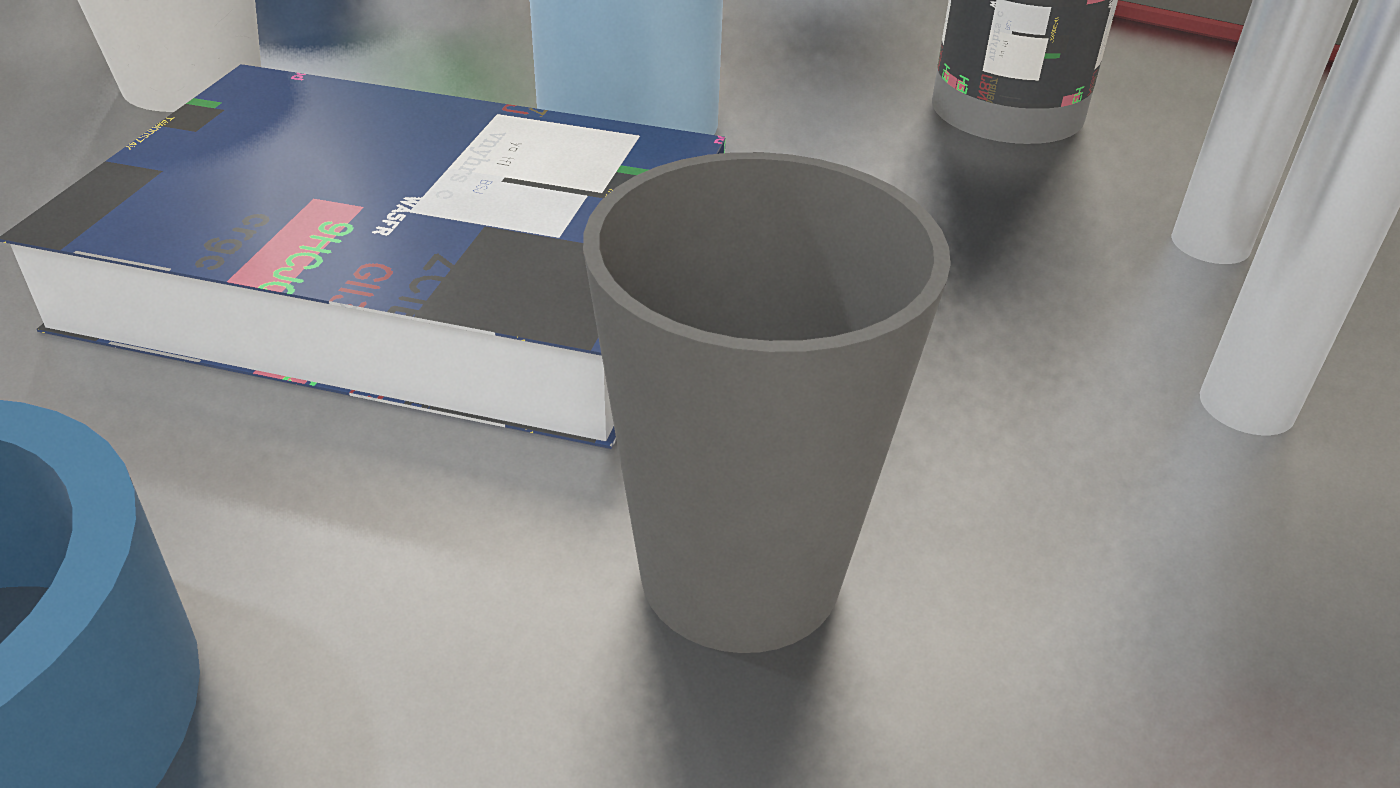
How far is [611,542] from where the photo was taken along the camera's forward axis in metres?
0.280

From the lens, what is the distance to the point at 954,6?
43.8 cm

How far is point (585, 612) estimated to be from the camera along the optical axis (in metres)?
0.263

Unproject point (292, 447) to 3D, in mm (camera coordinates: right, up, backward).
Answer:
(-109, -14, -302)

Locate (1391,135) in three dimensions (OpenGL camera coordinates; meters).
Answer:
(0.158, 0.059, -0.259)

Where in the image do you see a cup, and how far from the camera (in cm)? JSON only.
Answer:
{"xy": [753, 417], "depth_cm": 19.9}

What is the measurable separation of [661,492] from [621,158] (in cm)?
16.8

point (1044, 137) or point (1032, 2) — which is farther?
point (1044, 137)

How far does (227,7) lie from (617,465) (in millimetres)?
265

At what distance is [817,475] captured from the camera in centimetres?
21.3

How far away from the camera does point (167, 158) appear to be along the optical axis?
35.4 cm

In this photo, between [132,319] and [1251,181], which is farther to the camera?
[1251,181]

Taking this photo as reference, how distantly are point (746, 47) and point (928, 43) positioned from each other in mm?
85

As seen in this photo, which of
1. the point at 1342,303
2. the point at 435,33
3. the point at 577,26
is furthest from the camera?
the point at 435,33

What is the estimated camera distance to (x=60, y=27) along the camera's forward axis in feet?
1.661

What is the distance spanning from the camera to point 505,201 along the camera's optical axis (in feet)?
1.114

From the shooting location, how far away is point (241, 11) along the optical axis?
0.441 m

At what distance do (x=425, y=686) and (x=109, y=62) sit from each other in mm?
323
